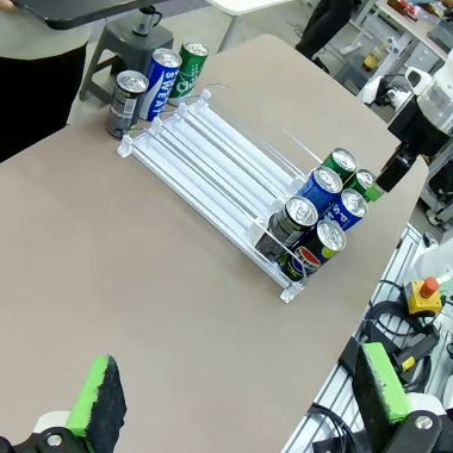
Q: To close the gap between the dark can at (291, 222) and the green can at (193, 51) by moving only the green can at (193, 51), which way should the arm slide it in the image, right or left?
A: right
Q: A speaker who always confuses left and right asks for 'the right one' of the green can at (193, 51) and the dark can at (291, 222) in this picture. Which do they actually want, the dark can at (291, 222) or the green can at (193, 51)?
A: the green can
